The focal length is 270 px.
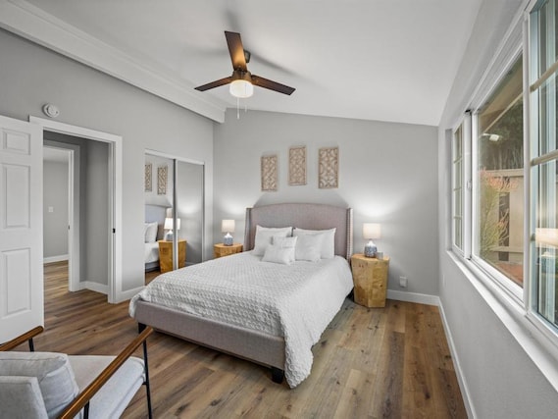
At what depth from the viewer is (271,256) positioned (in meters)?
3.46

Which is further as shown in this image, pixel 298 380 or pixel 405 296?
pixel 405 296

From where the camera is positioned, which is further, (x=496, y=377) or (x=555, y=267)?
(x=496, y=377)

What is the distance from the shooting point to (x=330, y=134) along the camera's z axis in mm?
4167

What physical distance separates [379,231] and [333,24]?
101 inches

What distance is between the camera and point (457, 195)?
110 inches

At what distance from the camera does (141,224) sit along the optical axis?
151 inches

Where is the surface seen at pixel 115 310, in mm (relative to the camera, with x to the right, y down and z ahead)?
(-2061, 1271, 3358)

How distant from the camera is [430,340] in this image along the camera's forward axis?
2.64 m

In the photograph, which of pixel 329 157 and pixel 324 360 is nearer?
pixel 324 360

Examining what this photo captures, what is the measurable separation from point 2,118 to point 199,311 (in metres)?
2.50

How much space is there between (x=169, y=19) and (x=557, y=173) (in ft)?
9.22

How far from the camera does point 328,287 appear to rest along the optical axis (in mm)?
2847

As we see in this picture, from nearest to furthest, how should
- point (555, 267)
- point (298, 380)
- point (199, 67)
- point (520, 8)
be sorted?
1. point (555, 267)
2. point (520, 8)
3. point (298, 380)
4. point (199, 67)

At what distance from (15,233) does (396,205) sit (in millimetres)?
4355

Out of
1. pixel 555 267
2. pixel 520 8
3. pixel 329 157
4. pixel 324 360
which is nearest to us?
pixel 555 267

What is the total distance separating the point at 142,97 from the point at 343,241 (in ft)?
11.7

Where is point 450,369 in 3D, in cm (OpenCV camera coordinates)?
(137, 128, 218)

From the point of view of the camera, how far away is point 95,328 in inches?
113

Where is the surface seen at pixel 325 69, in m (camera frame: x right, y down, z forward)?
(0.43, -1.32, 2.56)

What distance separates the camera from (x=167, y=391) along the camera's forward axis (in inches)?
75.2

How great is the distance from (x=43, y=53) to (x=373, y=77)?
11.0ft

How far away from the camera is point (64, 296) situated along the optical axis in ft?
12.6
